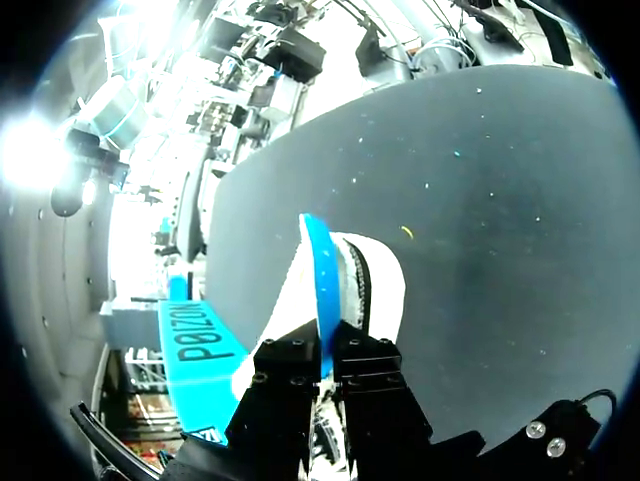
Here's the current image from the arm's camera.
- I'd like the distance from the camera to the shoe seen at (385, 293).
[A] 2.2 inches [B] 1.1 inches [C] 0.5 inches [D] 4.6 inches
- [D] 4.6 inches
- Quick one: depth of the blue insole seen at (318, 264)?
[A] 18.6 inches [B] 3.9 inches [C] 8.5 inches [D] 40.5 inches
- [B] 3.9 inches
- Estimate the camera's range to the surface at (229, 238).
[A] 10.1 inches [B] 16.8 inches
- [B] 16.8 inches
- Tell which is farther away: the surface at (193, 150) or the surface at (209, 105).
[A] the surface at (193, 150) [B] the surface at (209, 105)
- [A] the surface at (193, 150)
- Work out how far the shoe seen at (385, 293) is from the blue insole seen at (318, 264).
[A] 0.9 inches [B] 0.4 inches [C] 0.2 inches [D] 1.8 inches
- [D] 1.8 inches
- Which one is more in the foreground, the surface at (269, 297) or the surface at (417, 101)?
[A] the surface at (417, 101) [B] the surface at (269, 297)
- [A] the surface at (417, 101)
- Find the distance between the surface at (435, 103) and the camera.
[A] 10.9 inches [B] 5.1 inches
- [B] 5.1 inches
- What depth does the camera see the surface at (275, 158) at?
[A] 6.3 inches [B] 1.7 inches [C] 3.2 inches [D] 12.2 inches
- [D] 12.2 inches
